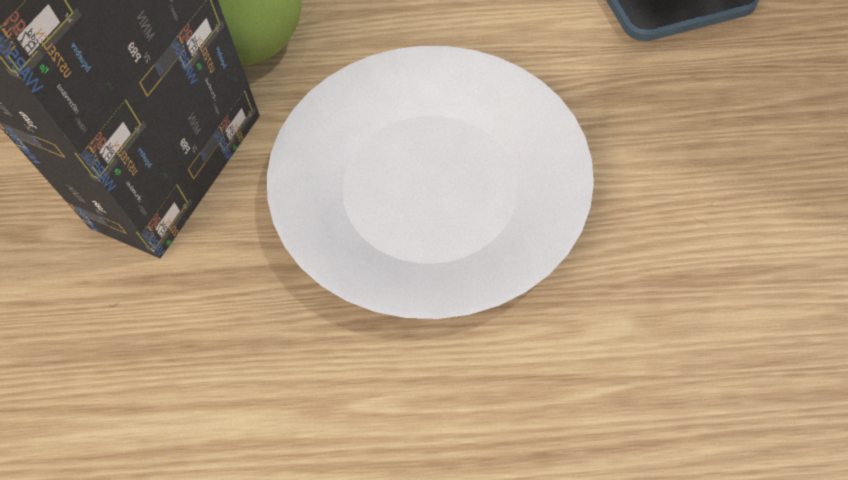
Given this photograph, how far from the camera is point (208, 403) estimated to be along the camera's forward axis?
298mm

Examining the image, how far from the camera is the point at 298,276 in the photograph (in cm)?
32.5

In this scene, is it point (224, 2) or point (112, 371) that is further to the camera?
point (224, 2)

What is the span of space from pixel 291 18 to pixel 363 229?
11.6 cm

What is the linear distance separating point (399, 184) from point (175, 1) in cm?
12.5

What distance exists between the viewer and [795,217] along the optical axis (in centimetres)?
33.2

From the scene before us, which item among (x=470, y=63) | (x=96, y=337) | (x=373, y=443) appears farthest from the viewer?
(x=470, y=63)

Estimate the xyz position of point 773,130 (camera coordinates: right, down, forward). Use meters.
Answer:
(0.172, -0.054, 0.356)

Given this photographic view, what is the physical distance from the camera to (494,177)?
0.342 m

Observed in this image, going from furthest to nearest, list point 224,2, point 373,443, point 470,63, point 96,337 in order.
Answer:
1. point 470,63
2. point 224,2
3. point 96,337
4. point 373,443

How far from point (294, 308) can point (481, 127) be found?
0.127 meters

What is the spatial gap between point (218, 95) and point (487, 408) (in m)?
0.182

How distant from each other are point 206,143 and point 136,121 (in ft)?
0.173

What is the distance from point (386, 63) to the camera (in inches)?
14.21

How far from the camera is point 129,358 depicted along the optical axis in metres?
0.309

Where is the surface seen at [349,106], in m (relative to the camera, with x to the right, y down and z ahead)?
(-0.037, -0.066, 0.355)

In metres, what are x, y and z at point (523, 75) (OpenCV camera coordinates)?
(0.049, -0.080, 0.353)

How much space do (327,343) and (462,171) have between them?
0.104 metres

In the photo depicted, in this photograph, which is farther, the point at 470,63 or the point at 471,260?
the point at 470,63

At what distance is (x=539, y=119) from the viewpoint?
0.346 metres

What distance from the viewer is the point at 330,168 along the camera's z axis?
1.126 feet

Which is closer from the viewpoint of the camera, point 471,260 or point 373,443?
point 373,443

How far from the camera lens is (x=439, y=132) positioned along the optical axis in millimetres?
356
